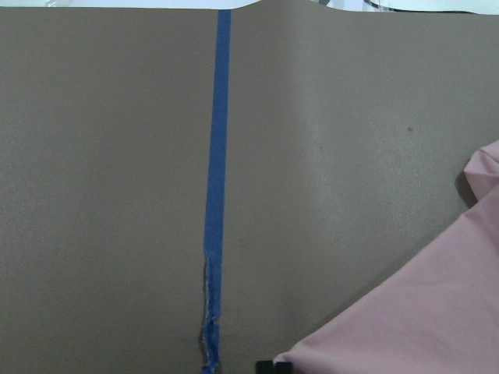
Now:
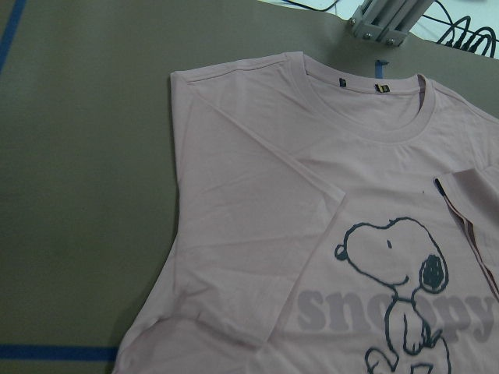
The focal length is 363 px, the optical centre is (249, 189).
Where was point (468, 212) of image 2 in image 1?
out of view
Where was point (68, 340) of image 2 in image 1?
out of view
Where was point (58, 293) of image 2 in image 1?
out of view
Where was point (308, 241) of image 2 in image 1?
out of view
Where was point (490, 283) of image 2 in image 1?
out of view
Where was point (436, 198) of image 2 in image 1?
out of view
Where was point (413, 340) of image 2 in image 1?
out of view
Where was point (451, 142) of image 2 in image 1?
out of view
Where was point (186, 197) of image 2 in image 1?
out of view
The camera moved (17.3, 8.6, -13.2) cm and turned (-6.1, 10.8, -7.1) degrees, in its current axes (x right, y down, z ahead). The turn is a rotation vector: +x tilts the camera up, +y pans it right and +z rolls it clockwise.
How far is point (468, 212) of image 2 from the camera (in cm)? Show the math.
In image 1: out of view, so can't triangulate
Estimated depth ≈ 39.6 cm
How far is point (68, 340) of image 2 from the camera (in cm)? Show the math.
In image 1: out of view, so can't triangulate
Estimated depth ≈ 26.4 cm
